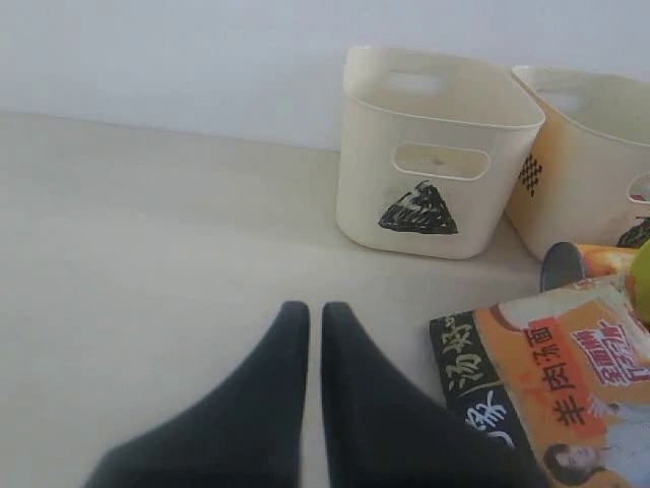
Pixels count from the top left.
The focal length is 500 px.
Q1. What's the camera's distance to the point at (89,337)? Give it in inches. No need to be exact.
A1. About 14 in.

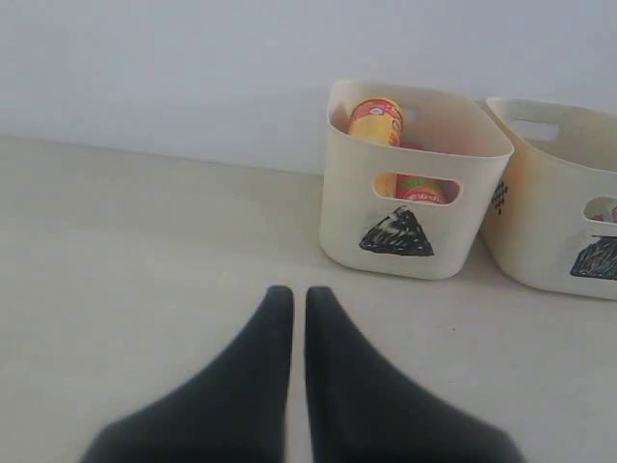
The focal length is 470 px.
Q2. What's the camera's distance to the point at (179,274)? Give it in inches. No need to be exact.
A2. About 17 in.

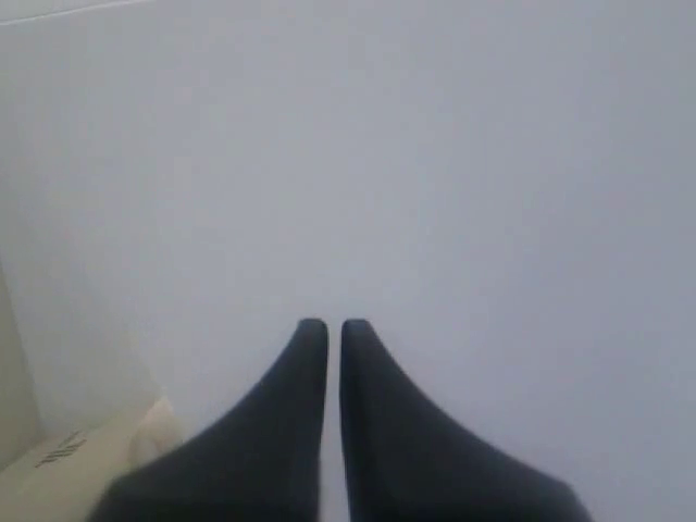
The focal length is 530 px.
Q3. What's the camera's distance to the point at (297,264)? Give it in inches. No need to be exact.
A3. About 20 in.

